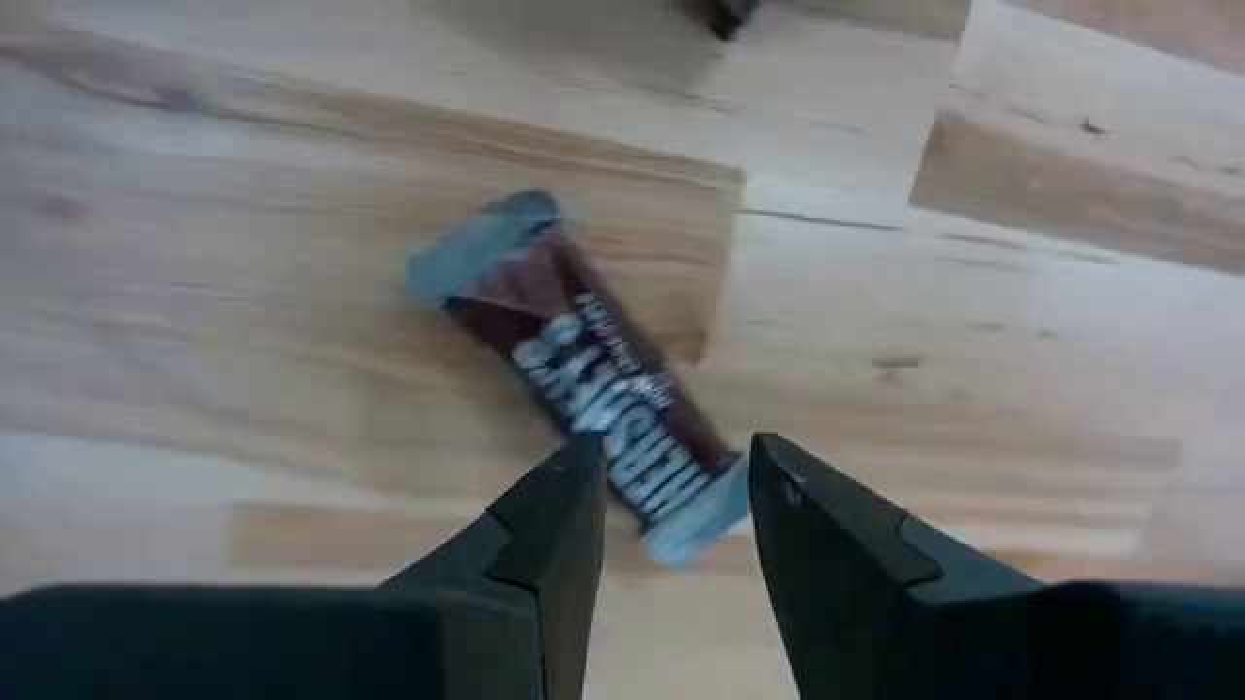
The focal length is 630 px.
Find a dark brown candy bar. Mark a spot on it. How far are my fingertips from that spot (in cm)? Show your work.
Where the fingertips would meet: at (685, 465), depth: about 11.0 cm
Dark brown candy bar: at (592, 397), depth: about 12.6 cm
Forward = object depth - fingertip depth = 12.6 - 11.0 = 1.6 cm
Right of the fingertips: about -1.7 cm
Down from the fingertips: about -1.1 cm
Straight-line distance = sqrt(forward^2 + right^2 + down^2) = sqrt(1.6^2 + (-1.7)^2 + (-1.1)^2) = 2.6 cm
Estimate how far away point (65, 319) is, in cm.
11.8
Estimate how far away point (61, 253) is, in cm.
11.4
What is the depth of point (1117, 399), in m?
0.172
